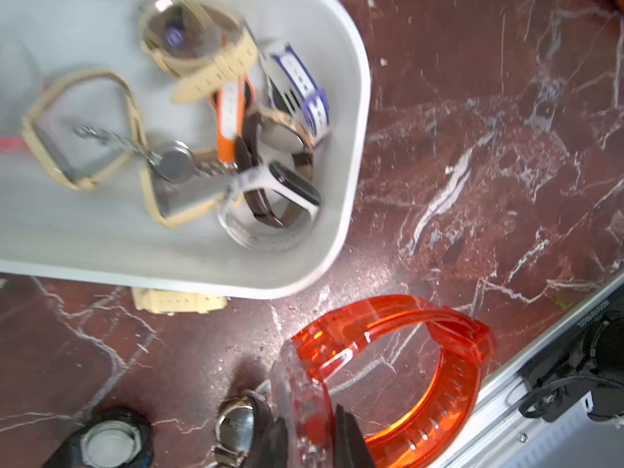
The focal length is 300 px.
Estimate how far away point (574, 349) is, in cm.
31.9
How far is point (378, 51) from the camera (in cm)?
24.0
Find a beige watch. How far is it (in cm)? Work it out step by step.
Position in the image: (204, 71)
Endpoints: (157, 64), (236, 17)
Apparent span = √((236 − 157)² + (64 − 17)²) = 92 px
Physical span ≈ 5.4 cm
Distance from the camera = focal length × physical span ÷ apparent span = 300 × 5.4 ÷ 92 = 17.6 cm
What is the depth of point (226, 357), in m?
0.248
